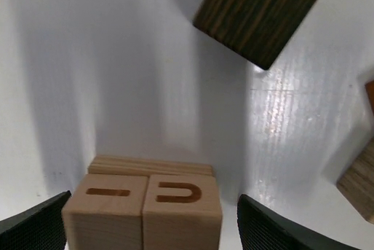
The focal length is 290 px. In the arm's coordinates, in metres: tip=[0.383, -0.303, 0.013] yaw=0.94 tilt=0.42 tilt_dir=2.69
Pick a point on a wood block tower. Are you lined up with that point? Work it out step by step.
Wood block tower: pixel (145, 221)
Spot straight below the gripper: (153, 198)
Error right in the picture ~ 0.002 m
Error up in the picture ~ 0.016 m, after correcting for the viewing angle (in raw pixels, the point is below the landing spot)
Picture right, in the arm's axes = (cos(yaw), sin(yaw)) = (cos(0.94), sin(0.94)) = (0.590, 0.808)
Picture up, in the arm's axes = (-sin(yaw), cos(yaw)) = (-0.808, 0.590)
Move = error right * picture right + error up * picture up = 0.002 * (0.590, 0.808) + 0.016 * (-0.808, 0.590) = (-0.012, 0.011) m
New position = tip + move = (0.383, -0.303) + (-0.012, 0.011) = (0.371, -0.292) m
Length of the move = sqrt((-0.012)**2 + 0.011**2) = 0.016 m
Lined up (within 0.02 m)? 0.016 < 0.02, so yes
